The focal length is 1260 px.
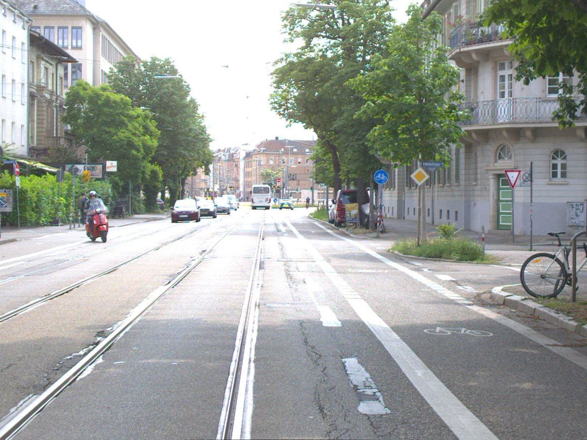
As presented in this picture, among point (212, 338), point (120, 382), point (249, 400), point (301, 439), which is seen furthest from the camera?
point (212, 338)

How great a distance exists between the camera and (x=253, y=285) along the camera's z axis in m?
21.6

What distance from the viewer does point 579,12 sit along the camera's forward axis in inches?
655

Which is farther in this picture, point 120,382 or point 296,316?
point 296,316

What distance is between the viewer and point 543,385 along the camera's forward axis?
1074 centimetres

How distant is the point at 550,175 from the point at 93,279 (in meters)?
30.8

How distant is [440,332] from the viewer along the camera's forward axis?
14671mm

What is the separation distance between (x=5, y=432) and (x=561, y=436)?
142 inches

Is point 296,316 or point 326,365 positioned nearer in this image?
point 326,365

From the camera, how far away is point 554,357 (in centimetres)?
1259

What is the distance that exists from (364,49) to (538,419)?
5359 centimetres

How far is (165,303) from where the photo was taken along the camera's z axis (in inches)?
709

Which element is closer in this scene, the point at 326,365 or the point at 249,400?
the point at 249,400

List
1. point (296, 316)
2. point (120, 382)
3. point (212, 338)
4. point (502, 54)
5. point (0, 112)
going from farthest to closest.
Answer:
point (0, 112) > point (502, 54) > point (296, 316) > point (212, 338) > point (120, 382)

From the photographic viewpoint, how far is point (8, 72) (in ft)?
259

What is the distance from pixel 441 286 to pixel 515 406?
13517 millimetres

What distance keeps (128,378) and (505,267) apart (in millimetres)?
19566

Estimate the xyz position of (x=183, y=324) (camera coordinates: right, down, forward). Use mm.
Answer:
(-1314, 1246, 15042)

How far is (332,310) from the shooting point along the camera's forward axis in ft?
56.1

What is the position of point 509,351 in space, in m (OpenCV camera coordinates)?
(2.22, 1.35, 12.97)

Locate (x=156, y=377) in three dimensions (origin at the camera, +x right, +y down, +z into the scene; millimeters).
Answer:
(-1161, 1325, 10621)

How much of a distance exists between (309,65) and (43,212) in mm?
14524

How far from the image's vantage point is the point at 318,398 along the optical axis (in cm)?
951
